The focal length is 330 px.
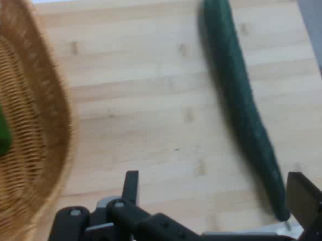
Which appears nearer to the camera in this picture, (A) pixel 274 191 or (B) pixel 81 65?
(A) pixel 274 191

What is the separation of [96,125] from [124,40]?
13.3 cm

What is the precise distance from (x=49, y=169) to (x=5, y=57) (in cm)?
16.4

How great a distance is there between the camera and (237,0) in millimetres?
510

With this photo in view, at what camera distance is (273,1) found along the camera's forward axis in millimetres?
513

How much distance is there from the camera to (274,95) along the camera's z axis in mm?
465

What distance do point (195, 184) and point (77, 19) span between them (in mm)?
288

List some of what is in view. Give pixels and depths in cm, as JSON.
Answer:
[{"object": "cucumber", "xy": [242, 99], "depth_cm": 42.1}, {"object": "basket", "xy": [40, 148], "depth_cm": 40.8}]

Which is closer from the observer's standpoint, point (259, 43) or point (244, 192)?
point (244, 192)

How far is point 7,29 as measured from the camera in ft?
1.418

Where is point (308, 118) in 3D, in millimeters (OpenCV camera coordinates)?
(200, -3, 458)

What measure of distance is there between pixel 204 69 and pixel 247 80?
6.7cm

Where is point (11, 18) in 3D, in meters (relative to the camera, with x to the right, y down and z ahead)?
(-0.189, -0.130, 0.420)

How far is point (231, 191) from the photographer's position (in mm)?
419

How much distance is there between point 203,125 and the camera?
1.455ft

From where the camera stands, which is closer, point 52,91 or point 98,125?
point 52,91

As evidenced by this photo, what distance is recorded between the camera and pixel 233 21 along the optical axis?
18.09 inches

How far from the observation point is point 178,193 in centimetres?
41.4
